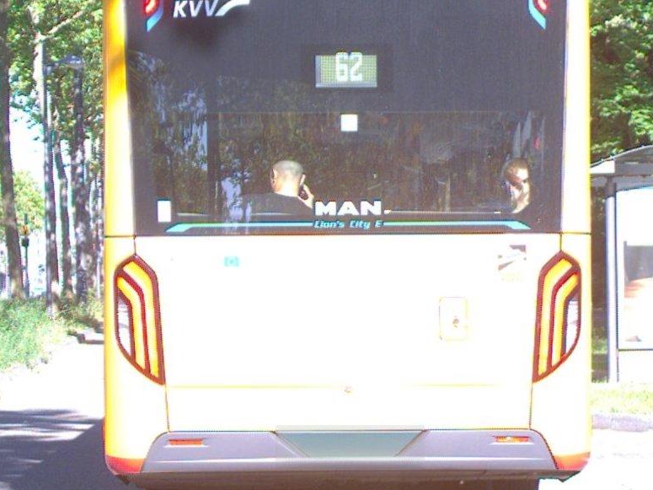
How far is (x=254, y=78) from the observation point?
47.4 ft

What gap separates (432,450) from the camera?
1433cm

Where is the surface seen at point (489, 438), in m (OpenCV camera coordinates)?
(0.81, 0.96, 14.39)

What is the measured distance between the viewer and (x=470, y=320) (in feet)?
47.1

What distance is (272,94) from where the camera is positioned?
14365mm

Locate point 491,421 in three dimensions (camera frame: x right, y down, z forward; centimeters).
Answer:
(82, 87, 1439)

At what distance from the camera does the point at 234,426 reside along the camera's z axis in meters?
14.4

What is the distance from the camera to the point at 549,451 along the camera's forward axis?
568 inches

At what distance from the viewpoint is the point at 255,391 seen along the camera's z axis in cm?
1440

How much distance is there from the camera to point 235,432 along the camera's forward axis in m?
14.4

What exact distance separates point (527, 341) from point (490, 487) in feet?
3.82

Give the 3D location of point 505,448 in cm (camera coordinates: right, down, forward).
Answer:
(89, 101, 1437)

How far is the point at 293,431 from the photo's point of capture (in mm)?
14389
